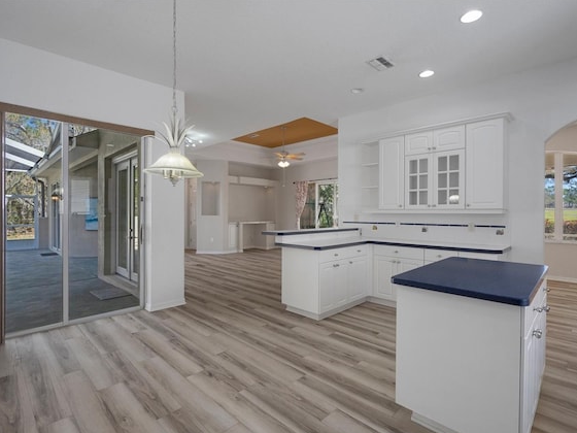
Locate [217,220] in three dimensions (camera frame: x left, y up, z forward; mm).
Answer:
(2130, -110, 9534)

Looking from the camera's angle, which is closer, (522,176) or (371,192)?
(522,176)

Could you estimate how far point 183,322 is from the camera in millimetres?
3647

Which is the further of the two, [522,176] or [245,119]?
[245,119]

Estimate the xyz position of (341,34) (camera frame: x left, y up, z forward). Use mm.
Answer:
(-486, 1678, 2963)

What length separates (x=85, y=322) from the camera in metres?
3.58

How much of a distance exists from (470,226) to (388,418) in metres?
3.01

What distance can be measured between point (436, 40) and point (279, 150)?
23.3ft

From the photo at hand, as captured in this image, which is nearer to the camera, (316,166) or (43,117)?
(43,117)

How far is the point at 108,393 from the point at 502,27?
435cm

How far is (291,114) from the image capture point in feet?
17.5

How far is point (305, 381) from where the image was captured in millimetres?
2411

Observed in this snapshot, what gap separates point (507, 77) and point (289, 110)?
289 centimetres

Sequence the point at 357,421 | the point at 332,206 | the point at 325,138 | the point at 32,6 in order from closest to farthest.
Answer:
the point at 357,421, the point at 32,6, the point at 325,138, the point at 332,206

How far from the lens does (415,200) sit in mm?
4429

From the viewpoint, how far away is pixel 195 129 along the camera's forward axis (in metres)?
6.35

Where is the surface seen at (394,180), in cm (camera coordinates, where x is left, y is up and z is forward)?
(-150, 51, 460)

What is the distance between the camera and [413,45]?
318cm

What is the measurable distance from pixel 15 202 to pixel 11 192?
11 cm

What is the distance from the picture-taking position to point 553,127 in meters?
3.69

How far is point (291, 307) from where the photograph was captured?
161 inches

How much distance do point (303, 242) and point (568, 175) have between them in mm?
5752

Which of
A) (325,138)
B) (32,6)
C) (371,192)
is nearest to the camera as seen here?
(32,6)
